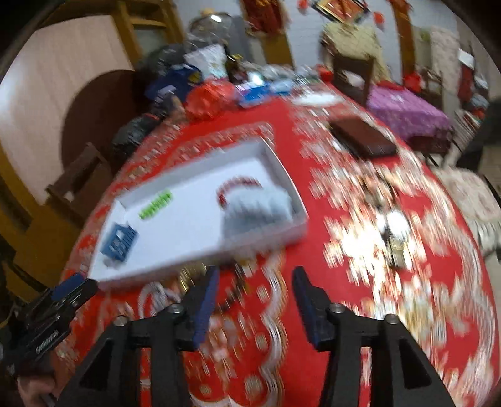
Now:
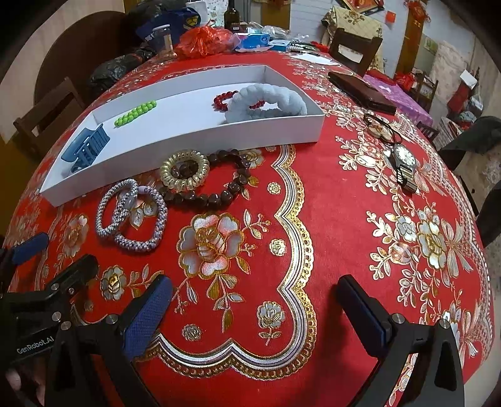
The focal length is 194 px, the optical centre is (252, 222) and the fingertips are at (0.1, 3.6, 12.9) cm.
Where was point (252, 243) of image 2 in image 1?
[244, 339]
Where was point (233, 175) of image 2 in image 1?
[233, 284]
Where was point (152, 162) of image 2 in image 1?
[174, 269]
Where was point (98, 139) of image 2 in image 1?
[127, 232]
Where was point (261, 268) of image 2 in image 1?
[249, 357]
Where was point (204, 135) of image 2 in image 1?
[209, 252]
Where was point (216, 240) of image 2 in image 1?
[221, 336]
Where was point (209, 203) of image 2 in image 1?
[215, 311]
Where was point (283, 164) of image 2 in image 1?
[273, 268]
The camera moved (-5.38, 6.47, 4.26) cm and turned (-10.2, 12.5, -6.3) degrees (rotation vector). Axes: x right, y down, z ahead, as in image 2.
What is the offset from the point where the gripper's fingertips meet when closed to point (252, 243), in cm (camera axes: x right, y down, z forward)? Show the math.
Same point in image 1: (244, 339)
Lens distortion: large, but it has little effect on this depth
Without the rotation = (244, 339) rotated by (10.2, -12.5, 6.3) degrees = (192, 296)
Parallax in x = 192 - 252 = -60 px
Pixels from centre = 192 - 252 = -60 px
Depth = (focal length × move right - pixels from centre × move ahead) / parallax = (194 × (-5.38) - (-60) × 4.26) / (-60) = (-1043.72 - (-255.6)) / (-60) = -788.12 / (-60) = 13.1 cm
Right of the camera = (x - centre x) × depth / focal length = (252 - 252) × 13.1 / 194 = 0.0 cm
Down from the camera = (y - centre y) × depth / focal length = (243 - 222) × 13.1 / 194 = 1.4 cm
From the fingertips = (right, down, depth) - fingertips = (0.0, 1.4, 13.1) - (0.1, 3.6, 12.9) = (-0.1, -2.2, 0.2) cm
Between the fingers? no
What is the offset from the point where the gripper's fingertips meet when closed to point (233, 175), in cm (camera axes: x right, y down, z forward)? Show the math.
Same point in image 1: (233, 284)
Lens distortion: small
Without the rotation = (233, 284) rotated by (10.2, -12.5, 6.3) degrees = (185, 245)
Parallax in y = 245 - 175 = 70 px
Pixels from centre = 245 - 222 = 23 px
Depth = (focal length × move down - pixels from centre × move ahead) / parallax = (194 × 6.47 - 23 × 4.26) / 70 = (1255.18 - 97.98) / 70 = 1157.2 / 70 = 16.5 cm
Right of the camera = (x - centre x) × depth / focal length = (233 - 252) × 16.5 / 194 = -1.6 cm
Down from the camera = (y - centre y) × depth / focal length = (175 - 222) × 16.5 / 194 = -4.0 cm
From the fingertips = (right, down, depth) - fingertips = (-1.6, -4.0, 16.5) - (0.1, 3.6, 12.9) = (-1.7, -7.6, 3.6) cm
Between the fingers? no
